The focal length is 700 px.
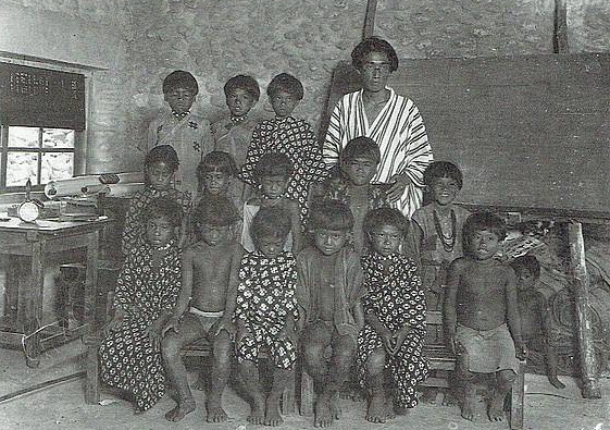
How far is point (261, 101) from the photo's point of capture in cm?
551

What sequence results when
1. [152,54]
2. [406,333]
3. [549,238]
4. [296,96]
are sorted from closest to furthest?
[406,333] < [296,96] < [549,238] < [152,54]

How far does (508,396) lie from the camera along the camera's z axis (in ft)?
11.9

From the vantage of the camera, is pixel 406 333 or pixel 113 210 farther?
pixel 113 210

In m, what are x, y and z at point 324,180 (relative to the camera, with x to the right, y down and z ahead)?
(0.11, -0.20, 4.05)

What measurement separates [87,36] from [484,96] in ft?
10.0

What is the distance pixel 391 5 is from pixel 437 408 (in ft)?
9.88

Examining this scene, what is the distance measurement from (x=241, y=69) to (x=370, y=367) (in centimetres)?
303

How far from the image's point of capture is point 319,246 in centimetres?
356

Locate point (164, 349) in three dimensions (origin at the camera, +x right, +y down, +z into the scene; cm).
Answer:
(-69, 66, 343)

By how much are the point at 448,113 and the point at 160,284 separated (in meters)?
2.40

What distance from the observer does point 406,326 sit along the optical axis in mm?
3468

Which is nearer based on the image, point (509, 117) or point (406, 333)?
point (406, 333)

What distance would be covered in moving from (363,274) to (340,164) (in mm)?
821

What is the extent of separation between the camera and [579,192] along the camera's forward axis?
465 cm

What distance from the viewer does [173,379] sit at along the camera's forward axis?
3432 millimetres

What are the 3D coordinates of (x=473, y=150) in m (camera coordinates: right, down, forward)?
(1.17, -0.44, 4.85)

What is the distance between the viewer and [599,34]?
4907 millimetres

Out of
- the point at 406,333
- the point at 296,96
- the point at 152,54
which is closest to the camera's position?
the point at 406,333

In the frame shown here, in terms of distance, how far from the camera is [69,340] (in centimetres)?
460

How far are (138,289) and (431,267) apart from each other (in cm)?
167

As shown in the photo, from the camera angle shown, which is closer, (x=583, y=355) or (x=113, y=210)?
(x=583, y=355)

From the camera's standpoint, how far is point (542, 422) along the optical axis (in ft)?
11.5
